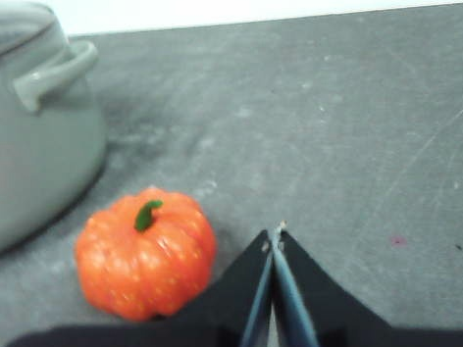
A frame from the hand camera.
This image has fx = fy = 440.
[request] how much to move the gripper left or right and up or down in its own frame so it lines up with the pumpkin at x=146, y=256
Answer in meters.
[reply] You'd move 0.070 meters to the left and 0.069 meters down.
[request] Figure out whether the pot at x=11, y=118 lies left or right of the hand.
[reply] Easy: left.
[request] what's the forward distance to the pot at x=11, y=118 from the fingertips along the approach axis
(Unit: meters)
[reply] Around 0.170 meters forward.
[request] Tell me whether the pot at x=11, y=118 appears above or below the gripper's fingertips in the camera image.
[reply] The pot at x=11, y=118 appears above the gripper's fingertips in the camera image.
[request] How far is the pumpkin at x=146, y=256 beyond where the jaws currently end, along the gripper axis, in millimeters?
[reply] 93 millimeters or so.
